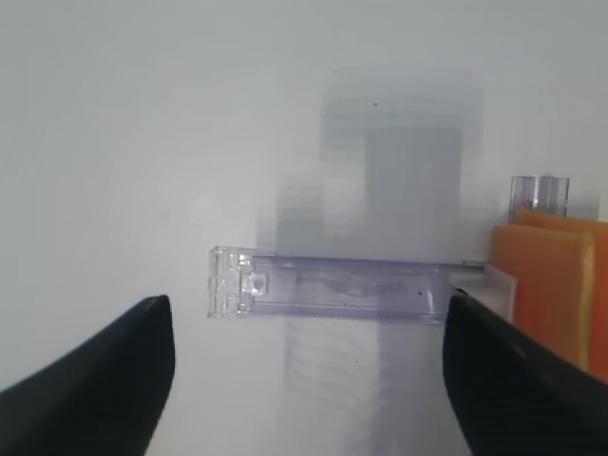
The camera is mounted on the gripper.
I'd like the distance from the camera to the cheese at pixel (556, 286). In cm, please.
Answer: 18.6
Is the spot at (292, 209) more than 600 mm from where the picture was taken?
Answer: No.
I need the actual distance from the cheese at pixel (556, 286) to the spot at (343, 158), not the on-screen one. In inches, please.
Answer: 4.8
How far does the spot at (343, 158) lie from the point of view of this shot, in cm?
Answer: 25.7
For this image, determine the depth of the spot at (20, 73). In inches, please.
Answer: 10.2
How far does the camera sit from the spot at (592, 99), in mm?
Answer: 252
